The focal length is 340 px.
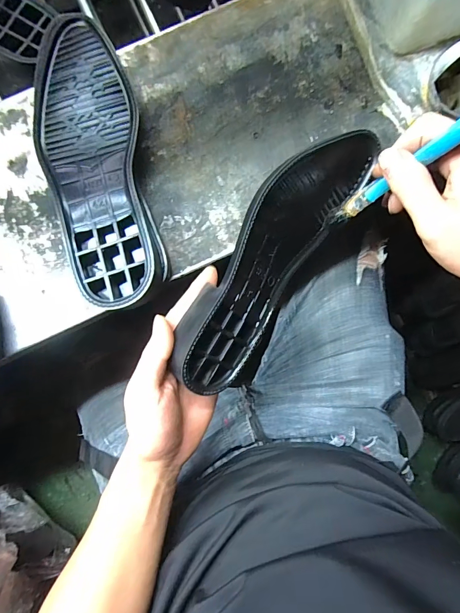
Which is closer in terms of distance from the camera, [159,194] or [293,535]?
[293,535]

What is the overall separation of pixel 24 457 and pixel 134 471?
3.104 feet

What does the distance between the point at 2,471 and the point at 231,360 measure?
98.3 cm

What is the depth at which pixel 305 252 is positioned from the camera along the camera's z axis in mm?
347

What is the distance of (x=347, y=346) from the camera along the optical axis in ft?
1.542

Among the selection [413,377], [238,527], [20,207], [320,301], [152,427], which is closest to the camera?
[152,427]

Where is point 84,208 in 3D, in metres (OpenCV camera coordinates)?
(-0.128, -0.086, 0.303)

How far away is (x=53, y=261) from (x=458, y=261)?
0.356 meters

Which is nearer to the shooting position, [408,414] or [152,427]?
[152,427]

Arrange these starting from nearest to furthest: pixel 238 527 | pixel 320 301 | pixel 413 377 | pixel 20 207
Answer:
1. pixel 238 527
2. pixel 20 207
3. pixel 320 301
4. pixel 413 377

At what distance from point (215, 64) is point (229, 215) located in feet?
0.508

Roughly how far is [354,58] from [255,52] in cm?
10.2

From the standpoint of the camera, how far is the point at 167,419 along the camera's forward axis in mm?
277

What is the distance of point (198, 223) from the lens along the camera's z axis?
0.350 metres

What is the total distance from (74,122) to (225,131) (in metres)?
0.146

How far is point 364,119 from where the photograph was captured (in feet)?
1.157

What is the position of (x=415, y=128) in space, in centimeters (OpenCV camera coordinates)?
(13.3, -12.8, 24.8)

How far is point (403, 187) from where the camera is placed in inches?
9.84

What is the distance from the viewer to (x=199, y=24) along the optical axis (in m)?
0.352

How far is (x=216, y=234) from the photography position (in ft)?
1.149

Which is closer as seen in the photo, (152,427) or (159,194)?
(152,427)

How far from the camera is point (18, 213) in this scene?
1.127ft

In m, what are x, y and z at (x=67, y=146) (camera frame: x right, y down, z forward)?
(-0.153, -0.151, 0.325)
